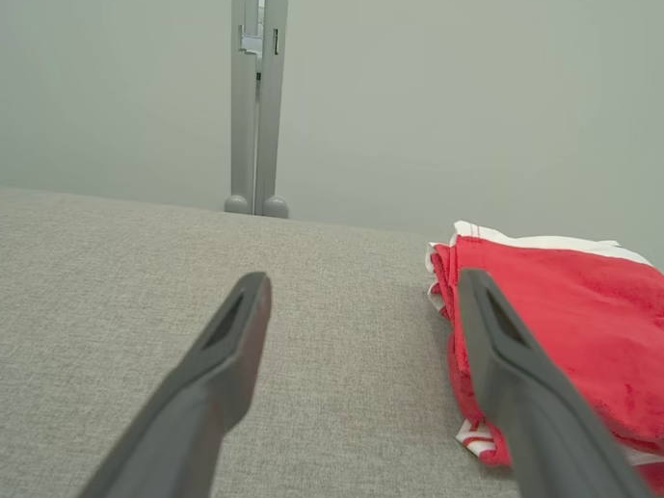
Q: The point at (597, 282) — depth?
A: Somewhere near 29.1 centimeters.
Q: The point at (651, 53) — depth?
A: Somewhere near 68.5 centimeters.
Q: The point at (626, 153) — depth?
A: Somewhere near 76.2 centimeters.
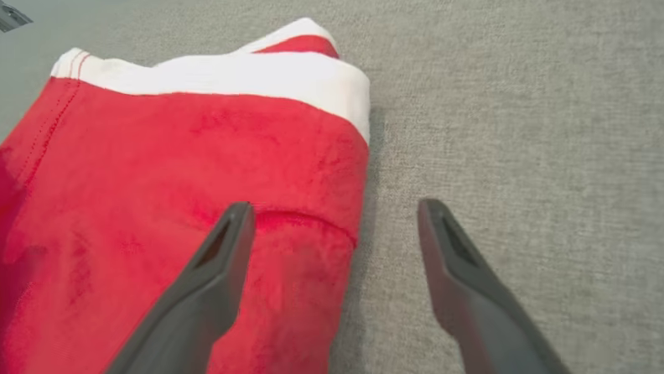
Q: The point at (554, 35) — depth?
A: Somewhere near 16.2 centimeters.
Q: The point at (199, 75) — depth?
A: Somewhere near 18.3 centimeters.
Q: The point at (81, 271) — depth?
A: Somewhere near 16.7 centimeters.
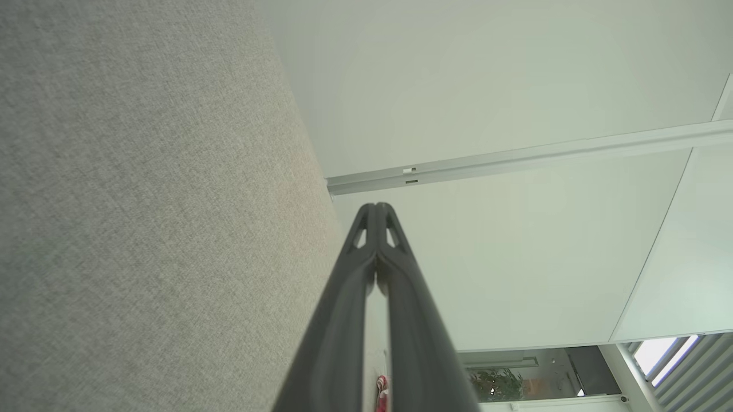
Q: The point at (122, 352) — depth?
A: Somewhere near 12.8 centimeters.
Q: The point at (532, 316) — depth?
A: Somewhere near 109.6 centimeters.
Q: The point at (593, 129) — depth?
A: Somewhere near 66.4 centimeters.
